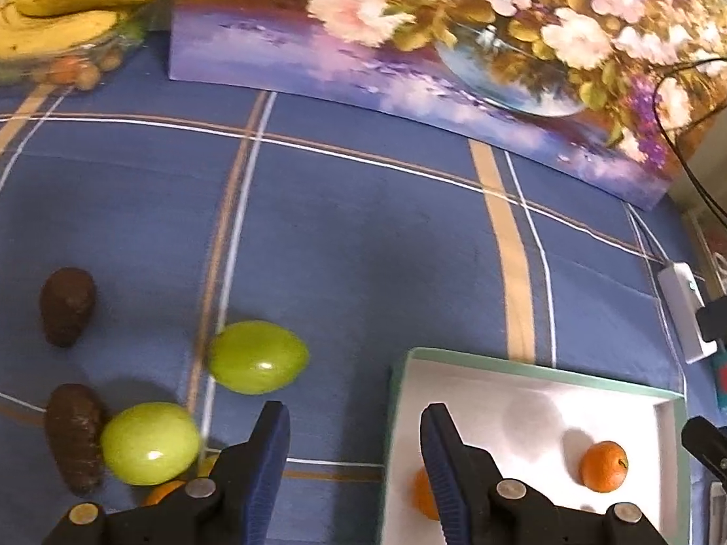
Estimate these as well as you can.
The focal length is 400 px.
In a swap of the green fruit at 254,358 and the orange at 604,464, is the orange at 604,464's trip across the image toward the left or right?

Left.

If the arm must stay on the far side of the orange at 604,464 from the green fruit at 254,358, which side of the orange at 604,464 should it be on, left or right?

Right.

To drag a selection box from the center of the green fruit at 254,358 to the center of the orange at 604,464 in top-origin pixel coordinates, would the y displacement be negative or positive?

Positive.

If rows were numbered upward starting from the bottom edge, which of the orange at 604,464 or the green fruit at 254,358 would be in a higher-numbered row?

The green fruit.

For a person standing where the camera is and facing the same way, which hand, right or left, is nearer to the white tray at 534,417?

Right.

